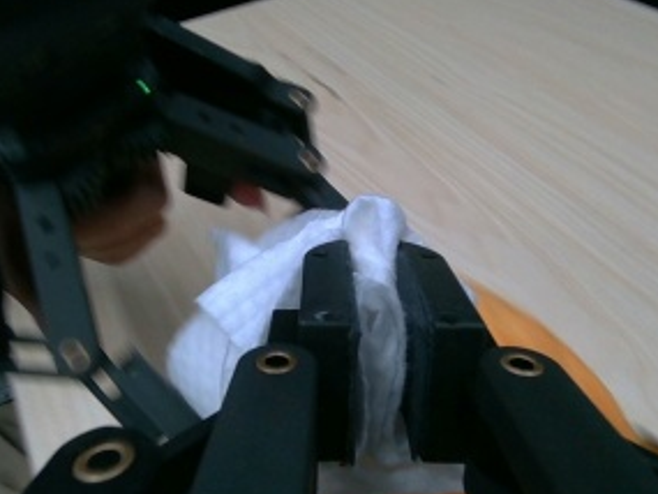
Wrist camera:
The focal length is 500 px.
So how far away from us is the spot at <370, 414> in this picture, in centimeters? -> 8.5cm
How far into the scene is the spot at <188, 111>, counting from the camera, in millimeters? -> 147mm
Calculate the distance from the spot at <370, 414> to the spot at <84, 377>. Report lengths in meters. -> 0.072m
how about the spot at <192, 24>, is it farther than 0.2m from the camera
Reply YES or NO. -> YES
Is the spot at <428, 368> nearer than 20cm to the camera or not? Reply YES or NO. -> YES
